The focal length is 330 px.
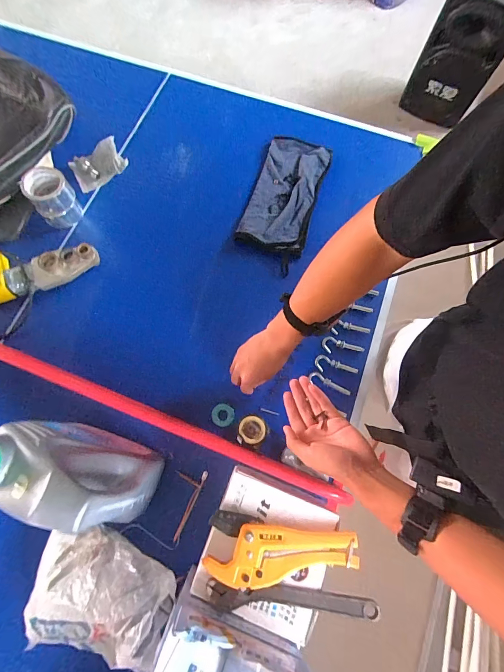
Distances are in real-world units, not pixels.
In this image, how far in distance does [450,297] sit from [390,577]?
1.142 metres

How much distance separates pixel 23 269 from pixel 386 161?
0.866 meters

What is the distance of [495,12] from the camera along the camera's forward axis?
48.50 inches

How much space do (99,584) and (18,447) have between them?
0.779ft

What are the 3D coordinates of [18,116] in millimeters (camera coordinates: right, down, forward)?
(-559, -524, 785)

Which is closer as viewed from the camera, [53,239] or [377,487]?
[377,487]

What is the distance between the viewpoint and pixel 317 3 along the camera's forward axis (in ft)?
6.284

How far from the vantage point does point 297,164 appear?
2.666 feet

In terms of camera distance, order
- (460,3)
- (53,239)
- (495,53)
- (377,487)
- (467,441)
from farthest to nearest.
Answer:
(495,53), (460,3), (53,239), (377,487), (467,441)

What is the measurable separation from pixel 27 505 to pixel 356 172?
0.894m

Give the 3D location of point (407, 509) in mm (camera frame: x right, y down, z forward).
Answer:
(178, 199, 377)

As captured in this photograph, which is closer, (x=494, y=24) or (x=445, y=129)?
(x=494, y=24)

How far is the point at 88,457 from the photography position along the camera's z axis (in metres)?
0.446

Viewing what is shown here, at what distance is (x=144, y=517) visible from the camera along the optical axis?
58.5 centimetres

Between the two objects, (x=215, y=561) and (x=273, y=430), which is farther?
(x=273, y=430)

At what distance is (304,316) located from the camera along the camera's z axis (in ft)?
1.556

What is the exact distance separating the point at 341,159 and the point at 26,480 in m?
0.891

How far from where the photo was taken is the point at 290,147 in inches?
32.03

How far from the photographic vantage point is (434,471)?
392mm

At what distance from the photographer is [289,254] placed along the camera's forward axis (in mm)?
751

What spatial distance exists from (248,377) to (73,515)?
303 millimetres

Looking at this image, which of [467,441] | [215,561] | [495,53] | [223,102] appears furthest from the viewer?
[495,53]

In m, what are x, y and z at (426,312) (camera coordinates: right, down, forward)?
(0.750, -0.099, 1.408)
